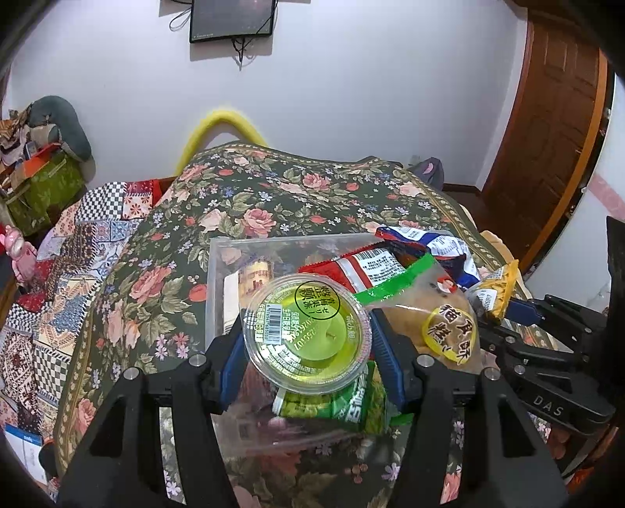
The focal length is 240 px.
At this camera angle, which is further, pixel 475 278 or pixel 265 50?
pixel 265 50

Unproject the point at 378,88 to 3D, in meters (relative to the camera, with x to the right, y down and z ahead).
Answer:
(0.377, -0.944, 1.110)

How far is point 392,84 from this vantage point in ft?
3.59

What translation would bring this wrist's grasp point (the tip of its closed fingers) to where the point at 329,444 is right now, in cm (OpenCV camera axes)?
(1.3, 11.8, 1.5)

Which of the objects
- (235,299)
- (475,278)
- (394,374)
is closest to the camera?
(394,374)

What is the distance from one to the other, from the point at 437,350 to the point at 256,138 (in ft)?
4.34

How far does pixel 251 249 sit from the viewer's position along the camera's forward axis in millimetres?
193

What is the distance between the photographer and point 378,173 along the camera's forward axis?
0.53 metres

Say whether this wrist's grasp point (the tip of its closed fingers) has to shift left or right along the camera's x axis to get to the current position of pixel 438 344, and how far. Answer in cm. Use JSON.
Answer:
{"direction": "right", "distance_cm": 6.5}

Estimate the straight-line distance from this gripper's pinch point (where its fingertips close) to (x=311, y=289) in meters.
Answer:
0.03

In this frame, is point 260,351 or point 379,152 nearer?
point 260,351

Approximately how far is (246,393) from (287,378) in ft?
0.17

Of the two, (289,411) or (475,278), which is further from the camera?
(475,278)

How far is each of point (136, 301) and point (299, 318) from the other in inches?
8.96

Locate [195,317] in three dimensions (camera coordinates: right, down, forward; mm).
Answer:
(-115, 63, 208)

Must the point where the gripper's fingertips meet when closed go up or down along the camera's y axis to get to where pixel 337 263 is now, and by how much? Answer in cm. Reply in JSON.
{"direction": "up", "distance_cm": 2.6}

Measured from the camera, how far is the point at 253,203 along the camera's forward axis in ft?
1.14

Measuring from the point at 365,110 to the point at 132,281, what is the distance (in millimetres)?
1398

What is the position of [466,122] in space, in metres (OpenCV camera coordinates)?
(1.162, -0.985, 1.340)

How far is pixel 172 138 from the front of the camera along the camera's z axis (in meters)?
1.03

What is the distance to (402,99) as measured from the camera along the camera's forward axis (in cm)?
117.5

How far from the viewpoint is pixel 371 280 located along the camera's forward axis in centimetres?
17.8

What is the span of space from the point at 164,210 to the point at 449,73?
5.683ft

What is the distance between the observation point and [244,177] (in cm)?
41.1

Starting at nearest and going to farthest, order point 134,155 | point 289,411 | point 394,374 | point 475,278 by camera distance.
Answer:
point 394,374 → point 289,411 → point 475,278 → point 134,155

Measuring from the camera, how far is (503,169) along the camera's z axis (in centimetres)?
146.4

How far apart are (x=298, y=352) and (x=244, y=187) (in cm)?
33.8
